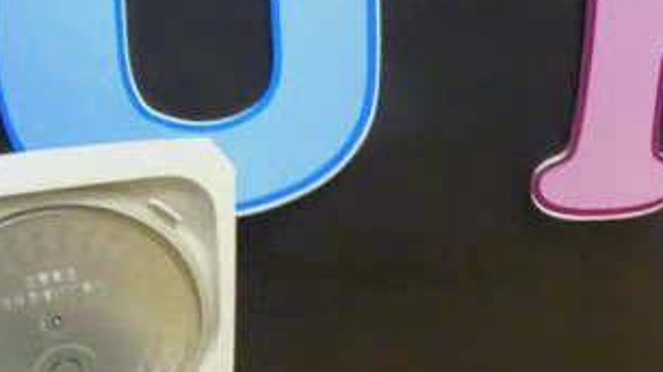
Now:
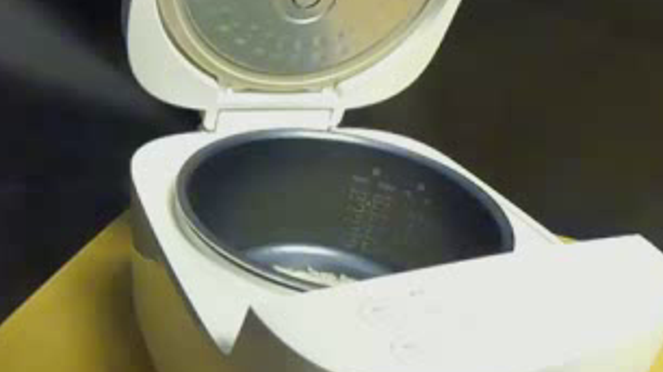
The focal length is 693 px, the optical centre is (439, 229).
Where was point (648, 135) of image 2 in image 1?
[512, 363]
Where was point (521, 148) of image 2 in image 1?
out of view
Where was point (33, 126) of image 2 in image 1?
out of view
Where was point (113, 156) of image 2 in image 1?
out of view
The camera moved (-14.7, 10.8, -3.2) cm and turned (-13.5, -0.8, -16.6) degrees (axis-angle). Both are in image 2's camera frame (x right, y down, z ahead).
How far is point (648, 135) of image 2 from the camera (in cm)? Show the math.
Same point in image 1: (512, 363)
Lens distortion: too large to triangulate
Estimated depth: about 63.0 cm
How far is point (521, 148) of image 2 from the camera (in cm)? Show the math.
Same point in image 1: out of view, so can't triangulate
Estimated depth: about 65.2 cm
